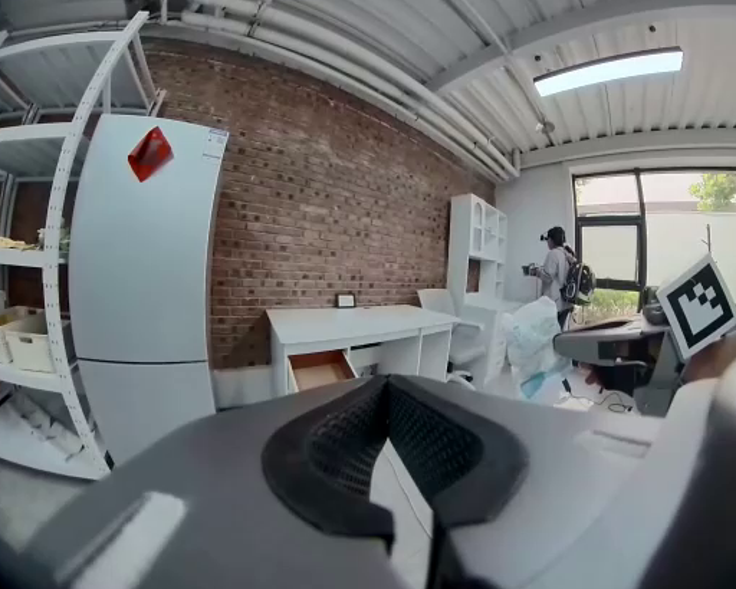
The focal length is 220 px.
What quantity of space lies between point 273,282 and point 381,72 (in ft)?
6.164

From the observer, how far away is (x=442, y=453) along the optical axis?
7.3cm

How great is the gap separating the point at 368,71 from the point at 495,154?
68.81 inches

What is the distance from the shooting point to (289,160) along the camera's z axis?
1289mm

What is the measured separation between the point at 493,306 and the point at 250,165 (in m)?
2.411

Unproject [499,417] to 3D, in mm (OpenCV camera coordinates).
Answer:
(46, 46, 65)

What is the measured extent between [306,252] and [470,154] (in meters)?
2.342

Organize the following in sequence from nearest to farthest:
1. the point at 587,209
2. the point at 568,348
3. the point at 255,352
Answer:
1. the point at 568,348
2. the point at 255,352
3. the point at 587,209

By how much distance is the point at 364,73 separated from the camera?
1.168 m

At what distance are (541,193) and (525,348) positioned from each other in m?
3.544

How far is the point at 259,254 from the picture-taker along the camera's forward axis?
130.5cm

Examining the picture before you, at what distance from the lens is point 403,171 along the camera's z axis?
1.842m

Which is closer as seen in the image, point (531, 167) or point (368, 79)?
point (368, 79)

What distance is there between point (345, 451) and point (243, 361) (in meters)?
1.547

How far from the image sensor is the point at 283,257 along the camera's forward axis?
4.577 feet

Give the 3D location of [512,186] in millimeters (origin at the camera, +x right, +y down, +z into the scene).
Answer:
(2263, -1684, 2689)

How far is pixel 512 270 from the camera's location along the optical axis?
2.780 meters

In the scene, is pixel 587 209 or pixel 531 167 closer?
pixel 587 209

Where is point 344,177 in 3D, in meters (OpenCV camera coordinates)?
(-0.198, -0.907, 1.532)

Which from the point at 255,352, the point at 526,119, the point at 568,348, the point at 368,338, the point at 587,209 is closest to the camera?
the point at 568,348

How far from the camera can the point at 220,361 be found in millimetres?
1253

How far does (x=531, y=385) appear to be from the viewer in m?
0.214

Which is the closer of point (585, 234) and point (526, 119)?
point (526, 119)
